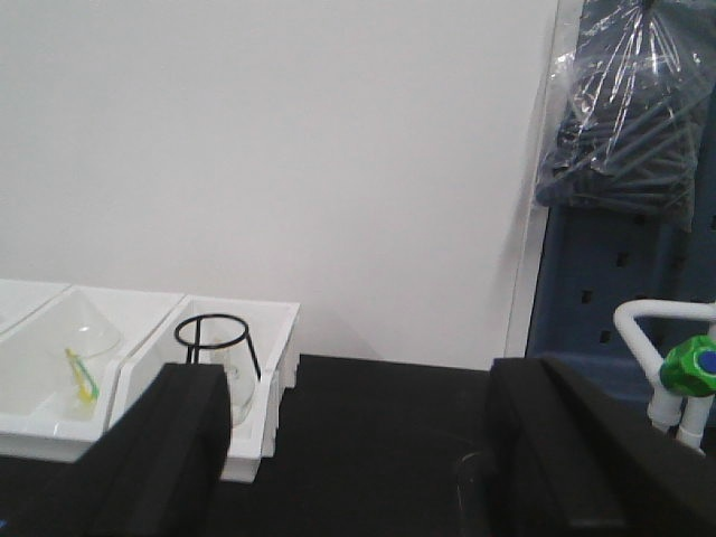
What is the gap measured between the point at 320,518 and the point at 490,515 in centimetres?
16.8

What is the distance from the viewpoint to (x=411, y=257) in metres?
0.77

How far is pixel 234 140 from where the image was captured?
2.404ft

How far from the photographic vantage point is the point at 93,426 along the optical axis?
1.805ft

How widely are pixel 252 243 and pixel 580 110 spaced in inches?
17.72

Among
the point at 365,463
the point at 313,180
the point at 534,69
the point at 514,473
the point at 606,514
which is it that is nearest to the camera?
the point at 606,514

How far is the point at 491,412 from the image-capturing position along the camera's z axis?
0.11 meters

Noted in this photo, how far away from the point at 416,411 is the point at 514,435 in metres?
0.64

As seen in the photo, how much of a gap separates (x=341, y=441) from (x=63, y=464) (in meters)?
0.30

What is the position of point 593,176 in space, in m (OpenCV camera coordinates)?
(0.259, -0.084, 0.610)

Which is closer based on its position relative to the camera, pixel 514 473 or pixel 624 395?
pixel 514 473

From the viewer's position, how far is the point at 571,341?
29.66 inches

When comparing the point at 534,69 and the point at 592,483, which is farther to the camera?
the point at 534,69

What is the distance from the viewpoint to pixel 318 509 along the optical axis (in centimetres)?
55.4

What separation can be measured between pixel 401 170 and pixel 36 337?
1.598 feet

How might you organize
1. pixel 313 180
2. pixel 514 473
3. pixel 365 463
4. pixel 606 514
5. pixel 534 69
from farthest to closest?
pixel 313 180, pixel 534 69, pixel 365 463, pixel 514 473, pixel 606 514

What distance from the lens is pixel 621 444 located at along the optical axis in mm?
79

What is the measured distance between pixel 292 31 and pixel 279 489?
1.731 feet

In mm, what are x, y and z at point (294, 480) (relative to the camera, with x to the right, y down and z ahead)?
(-66, 241, 589)

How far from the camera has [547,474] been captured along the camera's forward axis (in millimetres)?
79

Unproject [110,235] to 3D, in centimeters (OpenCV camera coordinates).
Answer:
(-35.1, -2.5, 79.3)

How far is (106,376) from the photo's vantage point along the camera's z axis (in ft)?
1.86
